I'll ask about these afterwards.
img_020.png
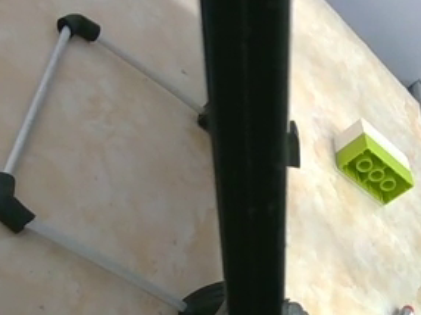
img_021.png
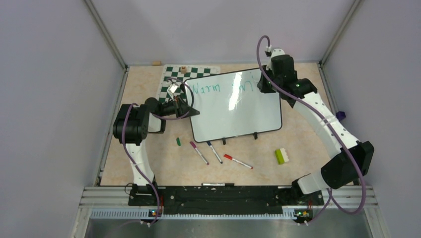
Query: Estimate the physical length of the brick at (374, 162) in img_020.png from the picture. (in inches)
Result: I'd say 3.0 inches.
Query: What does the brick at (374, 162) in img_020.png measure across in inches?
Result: I'd estimate 1.8 inches.
